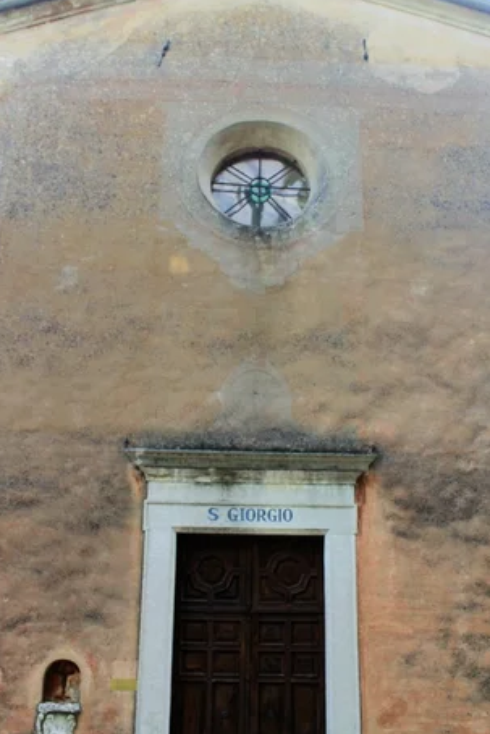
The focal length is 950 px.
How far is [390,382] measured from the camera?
7860 mm

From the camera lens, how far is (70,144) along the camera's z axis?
8597 mm

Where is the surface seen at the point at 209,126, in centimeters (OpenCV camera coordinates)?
(-33, -220, 866)

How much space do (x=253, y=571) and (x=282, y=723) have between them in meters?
1.13

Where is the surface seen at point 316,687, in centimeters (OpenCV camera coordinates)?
(54, 241, 722)

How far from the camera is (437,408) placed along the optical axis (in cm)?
780

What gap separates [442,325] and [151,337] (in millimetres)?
2465

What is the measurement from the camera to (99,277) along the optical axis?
26.6 feet

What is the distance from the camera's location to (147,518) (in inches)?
291

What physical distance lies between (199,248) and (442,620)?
3.63 meters

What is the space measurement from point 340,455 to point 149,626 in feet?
6.35

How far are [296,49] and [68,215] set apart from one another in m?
2.79

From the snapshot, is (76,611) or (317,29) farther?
(317,29)

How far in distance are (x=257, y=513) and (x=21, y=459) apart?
1904 mm

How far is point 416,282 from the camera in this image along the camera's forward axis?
8.19 meters

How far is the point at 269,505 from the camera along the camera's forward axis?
7480 millimetres

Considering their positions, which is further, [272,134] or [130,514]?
[272,134]

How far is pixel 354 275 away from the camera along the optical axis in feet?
26.8

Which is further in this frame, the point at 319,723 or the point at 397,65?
the point at 397,65

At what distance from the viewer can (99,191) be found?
842 centimetres

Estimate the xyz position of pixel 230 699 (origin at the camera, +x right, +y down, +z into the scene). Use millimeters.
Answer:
(-108, 2482, 7210)
